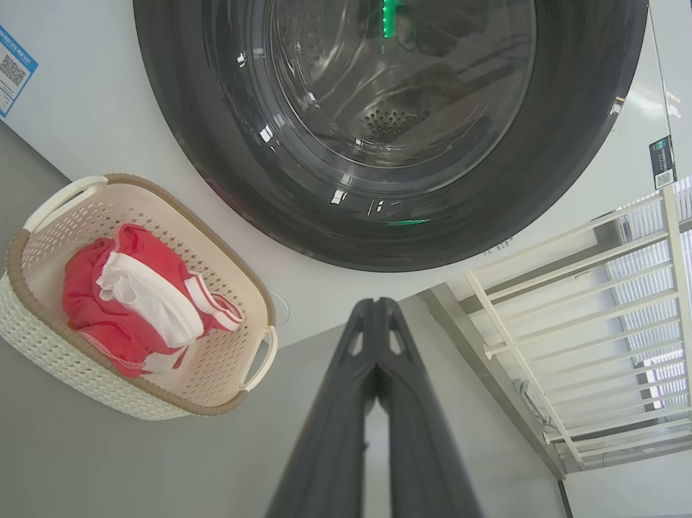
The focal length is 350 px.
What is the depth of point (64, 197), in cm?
33.4
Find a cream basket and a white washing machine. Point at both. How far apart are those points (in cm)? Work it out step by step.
Cream basket: pixel (100, 202), depth ~ 41.8 cm
White washing machine: pixel (389, 137), depth ~ 45.7 cm
Offset in the image plane ~ 36.6 cm
Depth offset = 45.7 - 41.8 = 3.9 cm
Total distance = sqrt(offset in the image plane**2 + depth offset**2) = sqrt(36.6**2 + 3.9**2) = 36.8 cm
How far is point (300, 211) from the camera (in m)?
0.457
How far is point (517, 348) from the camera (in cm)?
205.4
